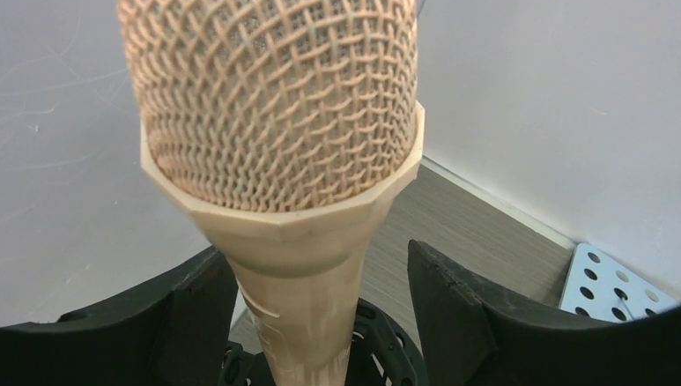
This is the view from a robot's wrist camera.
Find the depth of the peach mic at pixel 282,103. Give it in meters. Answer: 0.055 m
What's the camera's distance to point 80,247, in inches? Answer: 9.9 in
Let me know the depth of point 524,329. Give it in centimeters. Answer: 6.2 cm
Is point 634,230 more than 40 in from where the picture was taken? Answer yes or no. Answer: No
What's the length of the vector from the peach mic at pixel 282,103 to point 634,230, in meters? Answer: 0.625 m
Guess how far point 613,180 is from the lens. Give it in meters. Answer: 0.491 m
